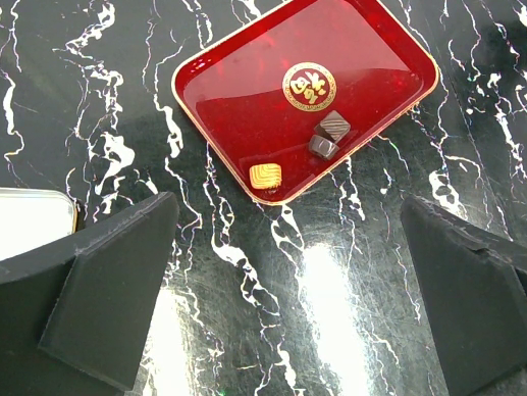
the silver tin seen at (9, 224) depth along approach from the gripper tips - 8.8 cm
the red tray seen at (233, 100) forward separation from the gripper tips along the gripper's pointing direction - 21.3 cm
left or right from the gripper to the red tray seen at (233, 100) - Left
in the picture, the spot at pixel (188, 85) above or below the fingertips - Above
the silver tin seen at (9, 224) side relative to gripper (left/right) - Left
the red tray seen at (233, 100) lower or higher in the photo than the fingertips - Higher
